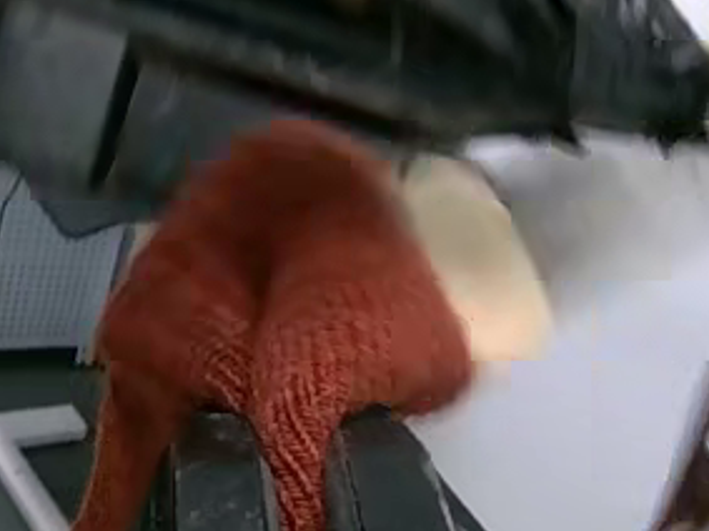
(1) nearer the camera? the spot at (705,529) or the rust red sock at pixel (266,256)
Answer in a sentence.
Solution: I'd say the rust red sock at pixel (266,256).
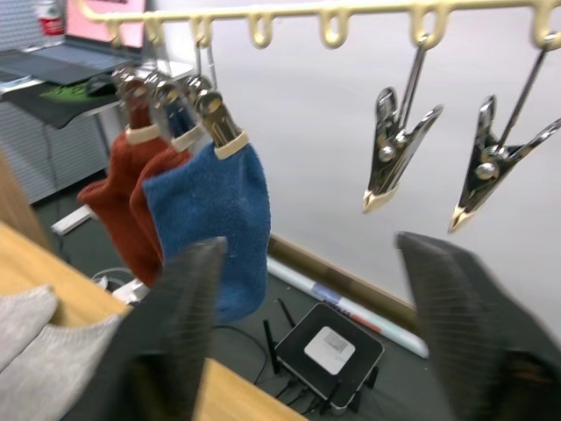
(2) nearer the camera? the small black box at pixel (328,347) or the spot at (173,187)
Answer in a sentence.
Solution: I'd say the spot at (173,187).
